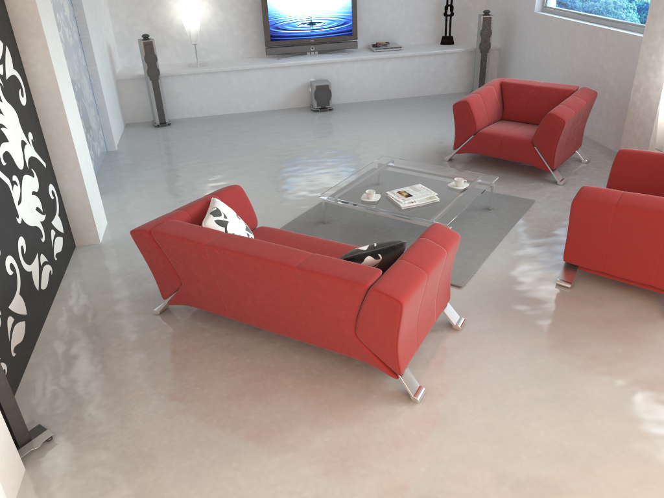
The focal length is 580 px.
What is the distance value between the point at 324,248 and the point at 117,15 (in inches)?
235

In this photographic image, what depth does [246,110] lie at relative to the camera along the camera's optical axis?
27.1 feet

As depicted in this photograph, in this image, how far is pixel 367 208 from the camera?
4.60 m

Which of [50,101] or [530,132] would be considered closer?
[50,101]

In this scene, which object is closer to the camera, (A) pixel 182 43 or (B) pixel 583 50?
(B) pixel 583 50

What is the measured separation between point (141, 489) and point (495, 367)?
6.50ft

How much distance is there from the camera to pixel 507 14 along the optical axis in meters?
8.20

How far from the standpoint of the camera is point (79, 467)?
2.79 m

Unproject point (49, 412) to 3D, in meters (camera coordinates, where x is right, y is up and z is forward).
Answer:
(-1.54, -0.89, 3.14)

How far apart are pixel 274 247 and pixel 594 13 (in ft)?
17.8

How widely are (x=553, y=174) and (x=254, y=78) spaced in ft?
14.5

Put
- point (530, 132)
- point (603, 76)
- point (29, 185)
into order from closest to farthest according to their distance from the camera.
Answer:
point (29, 185) → point (530, 132) → point (603, 76)

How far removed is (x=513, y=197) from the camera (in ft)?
17.5

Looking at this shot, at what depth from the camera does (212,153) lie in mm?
6772

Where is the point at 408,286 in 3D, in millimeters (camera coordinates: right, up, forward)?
(373, -182, 2814)

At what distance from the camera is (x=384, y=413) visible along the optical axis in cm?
303

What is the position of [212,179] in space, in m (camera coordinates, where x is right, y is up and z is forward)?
(-1.26, 0.73, 6.05)

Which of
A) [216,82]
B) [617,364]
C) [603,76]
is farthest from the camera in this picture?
[216,82]

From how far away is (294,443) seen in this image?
113 inches

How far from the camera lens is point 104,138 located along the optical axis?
6.92 meters

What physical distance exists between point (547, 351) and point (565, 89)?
137 inches

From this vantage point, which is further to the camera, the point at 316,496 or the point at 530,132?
the point at 530,132

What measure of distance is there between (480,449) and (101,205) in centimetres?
383
